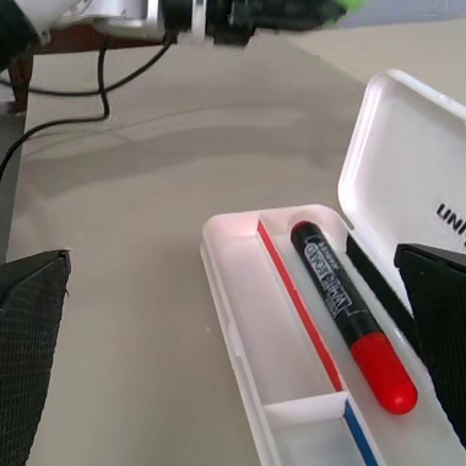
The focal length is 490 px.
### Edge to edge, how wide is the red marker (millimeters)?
18mm.

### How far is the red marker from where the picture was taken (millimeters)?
208mm.

